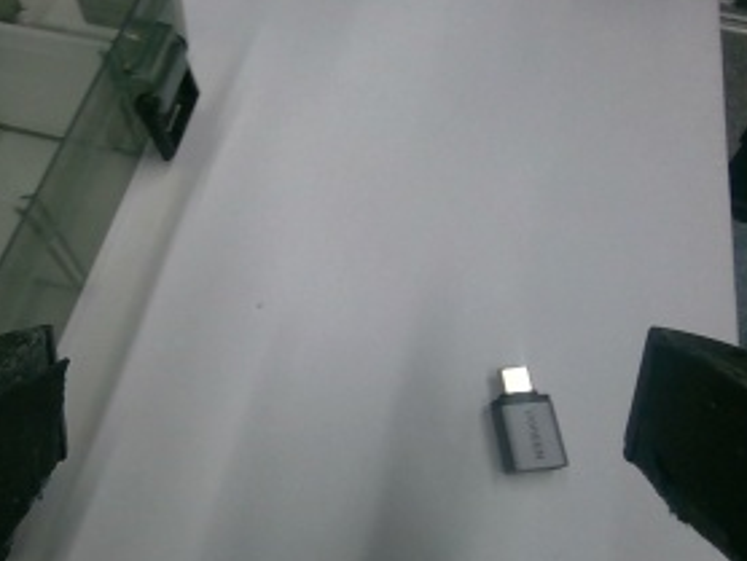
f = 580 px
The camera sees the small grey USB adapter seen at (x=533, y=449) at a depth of 14.2 cm.
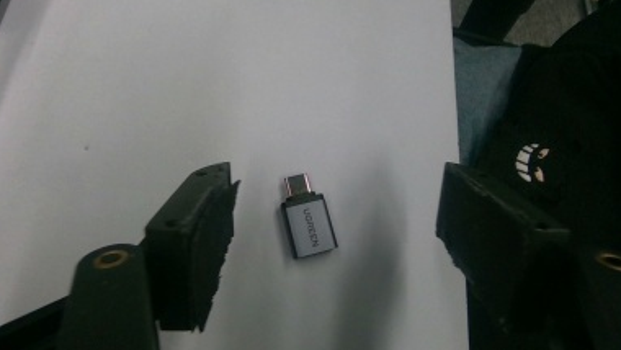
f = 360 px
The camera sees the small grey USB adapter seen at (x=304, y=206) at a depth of 11.5 cm.
